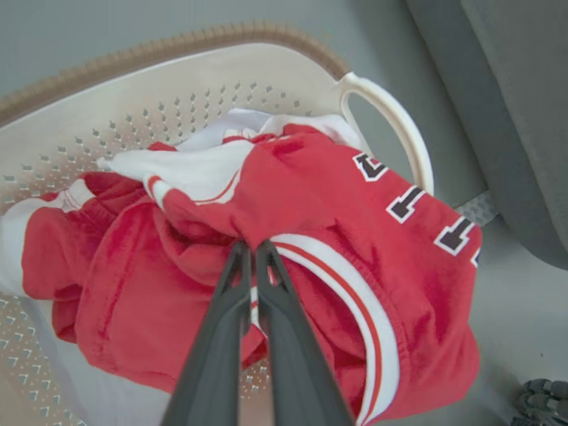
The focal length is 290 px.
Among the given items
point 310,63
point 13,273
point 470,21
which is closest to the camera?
point 13,273

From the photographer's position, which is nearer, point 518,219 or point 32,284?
point 32,284

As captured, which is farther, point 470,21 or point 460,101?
point 460,101

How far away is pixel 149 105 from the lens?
0.209m

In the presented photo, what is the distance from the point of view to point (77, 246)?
0.558 feet

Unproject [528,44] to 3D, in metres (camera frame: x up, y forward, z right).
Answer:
(0.157, 0.290, 0.226)

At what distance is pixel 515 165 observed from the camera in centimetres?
34.7

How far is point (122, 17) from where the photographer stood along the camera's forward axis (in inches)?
12.34

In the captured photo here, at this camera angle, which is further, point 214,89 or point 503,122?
point 503,122

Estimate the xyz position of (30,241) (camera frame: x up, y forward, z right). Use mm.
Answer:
(-18, 164, -163)

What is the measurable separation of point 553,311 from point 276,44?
0.576 metres

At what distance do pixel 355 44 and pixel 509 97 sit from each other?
7.87 inches

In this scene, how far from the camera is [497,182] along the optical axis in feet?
1.243

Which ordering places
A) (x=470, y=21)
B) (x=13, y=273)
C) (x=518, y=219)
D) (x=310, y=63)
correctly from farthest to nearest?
(x=518, y=219)
(x=470, y=21)
(x=310, y=63)
(x=13, y=273)

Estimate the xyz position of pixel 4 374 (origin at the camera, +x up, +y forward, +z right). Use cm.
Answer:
(-9.7, 14.4, -16.8)

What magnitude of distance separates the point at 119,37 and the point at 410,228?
360mm

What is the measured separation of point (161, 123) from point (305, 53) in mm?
125

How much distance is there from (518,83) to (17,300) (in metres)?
0.485

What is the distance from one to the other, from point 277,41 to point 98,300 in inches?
7.91

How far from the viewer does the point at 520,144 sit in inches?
13.04

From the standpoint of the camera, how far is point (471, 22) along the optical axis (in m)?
0.324

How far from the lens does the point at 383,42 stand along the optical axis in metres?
0.436

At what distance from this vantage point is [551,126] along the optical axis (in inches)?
11.84
